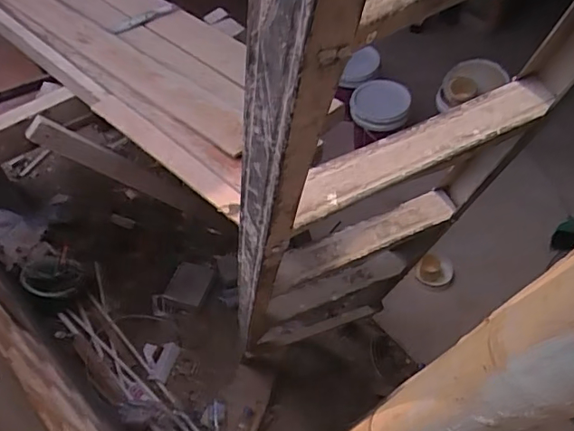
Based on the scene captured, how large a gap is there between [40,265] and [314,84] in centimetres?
210.5

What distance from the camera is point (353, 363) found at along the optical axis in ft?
6.593

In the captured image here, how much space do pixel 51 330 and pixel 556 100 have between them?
204.6 cm

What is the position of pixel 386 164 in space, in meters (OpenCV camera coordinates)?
(0.136, -0.070, 0.744)

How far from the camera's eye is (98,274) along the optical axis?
221.1 cm

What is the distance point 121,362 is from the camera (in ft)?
6.760

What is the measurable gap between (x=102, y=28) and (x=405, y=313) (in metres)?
1.611

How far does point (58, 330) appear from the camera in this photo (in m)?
2.171

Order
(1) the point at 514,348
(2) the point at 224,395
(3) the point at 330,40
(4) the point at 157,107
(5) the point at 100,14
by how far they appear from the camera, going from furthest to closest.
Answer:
(2) the point at 224,395, (5) the point at 100,14, (4) the point at 157,107, (1) the point at 514,348, (3) the point at 330,40

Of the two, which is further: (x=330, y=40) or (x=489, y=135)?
(x=489, y=135)

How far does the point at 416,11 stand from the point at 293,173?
7.79 inches

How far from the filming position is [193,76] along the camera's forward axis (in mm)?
1111

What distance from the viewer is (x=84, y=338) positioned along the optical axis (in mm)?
2115

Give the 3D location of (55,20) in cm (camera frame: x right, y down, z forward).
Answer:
(-52.4, -44.2, 122.9)

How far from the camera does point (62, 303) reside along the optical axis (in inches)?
85.72

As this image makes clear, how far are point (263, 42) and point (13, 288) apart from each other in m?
2.132

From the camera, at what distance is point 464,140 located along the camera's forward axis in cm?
76.4

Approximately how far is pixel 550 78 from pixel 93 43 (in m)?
0.905

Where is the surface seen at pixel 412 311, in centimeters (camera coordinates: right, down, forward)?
(51.9, 39.5, 224.1)

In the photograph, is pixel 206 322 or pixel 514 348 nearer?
pixel 514 348

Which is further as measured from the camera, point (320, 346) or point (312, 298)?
point (320, 346)

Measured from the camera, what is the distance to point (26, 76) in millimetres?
2581

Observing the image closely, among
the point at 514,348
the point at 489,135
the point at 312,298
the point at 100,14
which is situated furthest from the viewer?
the point at 312,298
